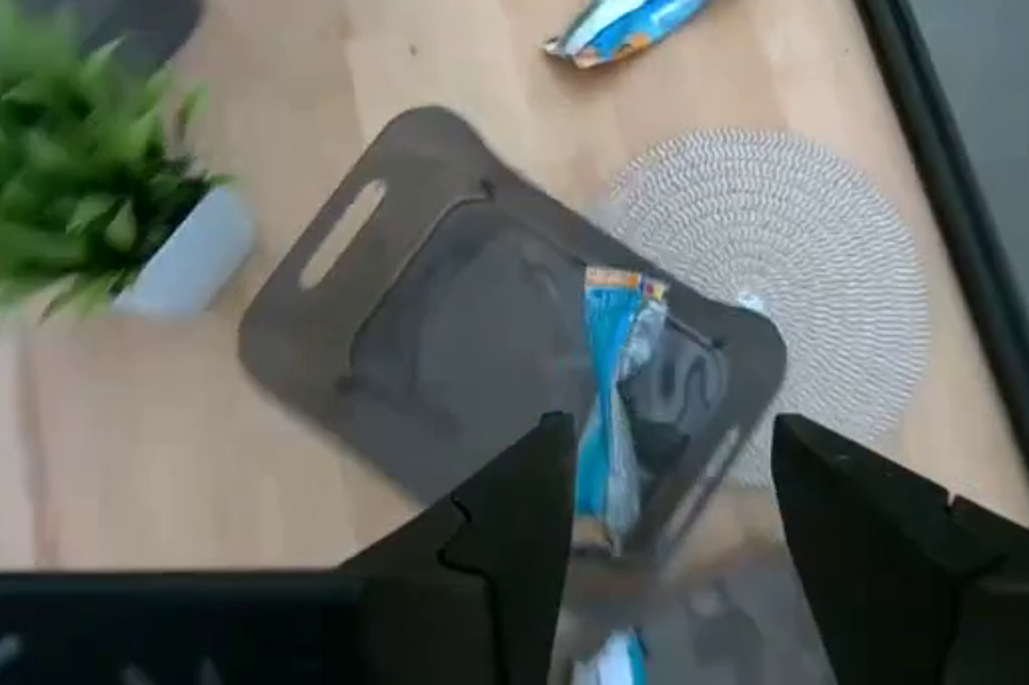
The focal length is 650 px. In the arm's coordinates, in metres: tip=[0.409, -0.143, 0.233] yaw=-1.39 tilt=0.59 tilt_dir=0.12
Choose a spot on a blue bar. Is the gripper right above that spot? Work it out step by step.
Blue bar: pixel (615, 397)
Spot straight below the gripper: (618, 464)
Gap right in the image ≈ -0.002 m
Gap up in the image ≈ 0.030 m
Image right, in the arm's axes = (cos(yaw), sin(yaw)) = (cos(-1.39), sin(-1.39)) = (0.180, -0.984)
Image up, in the arm's axes = (-sin(yaw), cos(yaw)) = (0.984, 0.180)
Move = gap right × image right + gap up × image up = -0.002 × (0.180, -0.984) + 0.030 × (0.984, 0.180) = (0.029, 0.007) m
Goal = tip + move = (0.409, -0.143) + (0.029, 0.007) = (0.438, -0.136) m
Distance to move = √(0.029² + 0.007²) = 0.030 m
Lined up (within 0.02 m)? 0.030 ≥ 0.02, so no
